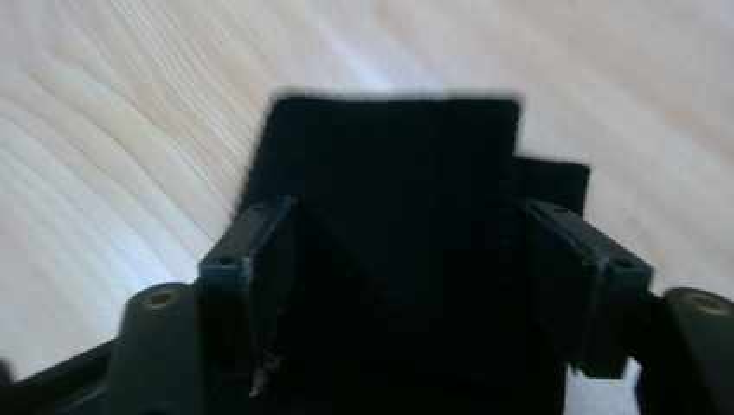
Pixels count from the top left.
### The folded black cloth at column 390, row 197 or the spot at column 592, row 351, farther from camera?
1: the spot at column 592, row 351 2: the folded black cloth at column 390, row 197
2: the folded black cloth at column 390, row 197

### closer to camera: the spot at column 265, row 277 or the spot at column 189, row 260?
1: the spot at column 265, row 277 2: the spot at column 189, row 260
1: the spot at column 265, row 277

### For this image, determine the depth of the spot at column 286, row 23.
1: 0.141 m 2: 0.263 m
1: 0.141 m

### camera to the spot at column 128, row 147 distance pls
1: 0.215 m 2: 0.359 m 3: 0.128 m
3: 0.128 m

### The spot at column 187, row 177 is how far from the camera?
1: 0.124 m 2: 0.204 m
1: 0.124 m

